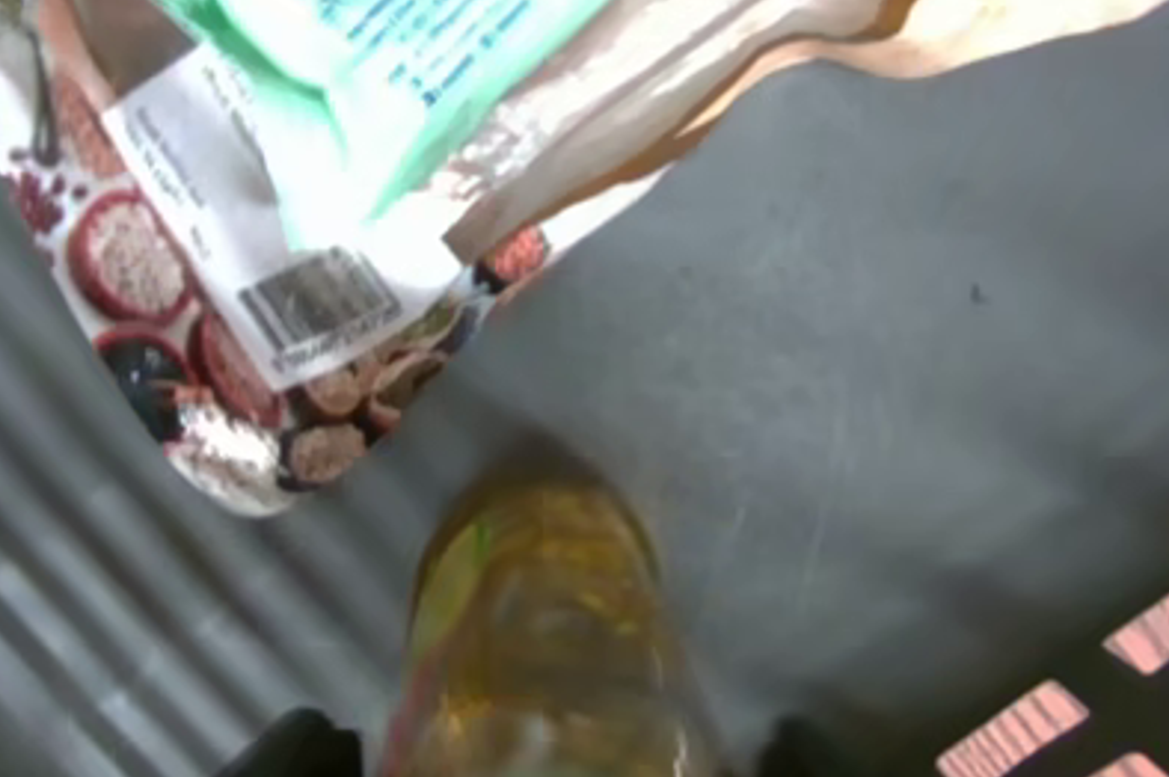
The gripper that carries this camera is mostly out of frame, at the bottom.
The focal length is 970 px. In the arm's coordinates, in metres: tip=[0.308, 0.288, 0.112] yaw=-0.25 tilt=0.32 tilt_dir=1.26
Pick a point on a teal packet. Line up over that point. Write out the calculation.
Teal packet: at (381, 1)
Going straight down, the gripper lands at: (531, 535)
Offset right in the image ≈ -0.018 m
Offset up in the image ≈ 0.078 m
Image right, in the arm's axes = (cos(yaw), sin(yaw)) = (cos(-0.25), sin(-0.25)) = (0.969, -0.247)
Image up, in the arm's axes = (-sin(yaw), cos(yaw)) = (0.247, 0.969)
Move = offset right × image right + offset up × image up = -0.018 × (0.969, -0.247) + 0.078 × (0.247, 0.969) = (0.002, 0.080) m
Goal = tip + move = (0.308, 0.288) + (0.002, 0.080) = (0.310, 0.368) m
Distance to move = √(0.002² + 0.080²) = 0.080 m
Lined up already (within 0.02 m)? 0.080 ≥ 0.02, so no
